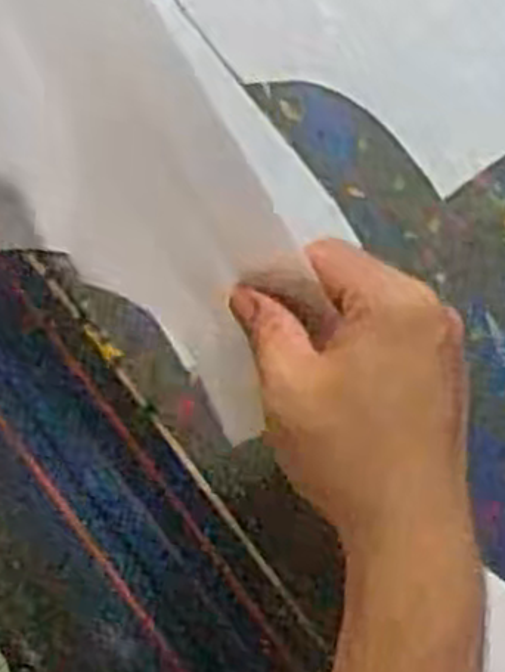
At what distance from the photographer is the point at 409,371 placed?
16.65 inches

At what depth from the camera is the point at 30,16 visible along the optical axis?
1.785 ft

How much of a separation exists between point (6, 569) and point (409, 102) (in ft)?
1.056

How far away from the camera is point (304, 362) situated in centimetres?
44.2

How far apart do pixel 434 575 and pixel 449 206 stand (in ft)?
0.795

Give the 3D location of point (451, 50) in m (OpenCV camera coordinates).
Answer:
(0.108, -0.154, 0.610)

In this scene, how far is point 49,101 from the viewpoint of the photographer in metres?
0.564

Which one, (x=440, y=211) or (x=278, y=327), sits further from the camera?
(x=440, y=211)

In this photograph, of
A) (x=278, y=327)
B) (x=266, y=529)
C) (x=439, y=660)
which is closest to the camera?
(x=439, y=660)

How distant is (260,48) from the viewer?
60.8 centimetres

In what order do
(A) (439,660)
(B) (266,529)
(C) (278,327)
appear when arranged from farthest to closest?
(B) (266,529) → (C) (278,327) → (A) (439,660)

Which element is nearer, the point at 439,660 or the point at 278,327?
the point at 439,660

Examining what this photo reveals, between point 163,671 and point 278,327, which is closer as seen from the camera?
point 278,327

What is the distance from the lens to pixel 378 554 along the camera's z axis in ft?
1.353

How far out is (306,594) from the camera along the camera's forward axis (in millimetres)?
543

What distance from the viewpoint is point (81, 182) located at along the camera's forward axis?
22.54 inches

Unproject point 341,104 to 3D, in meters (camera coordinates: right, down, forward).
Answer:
(0.048, -0.124, 0.603)

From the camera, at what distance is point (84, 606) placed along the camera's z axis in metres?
0.566

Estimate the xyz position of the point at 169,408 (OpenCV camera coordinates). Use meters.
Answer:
(-0.042, 0.037, 0.571)

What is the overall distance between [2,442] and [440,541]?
0.273 m

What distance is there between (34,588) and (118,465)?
0.246 ft

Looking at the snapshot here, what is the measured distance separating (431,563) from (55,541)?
0.774 ft

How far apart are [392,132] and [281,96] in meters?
0.062
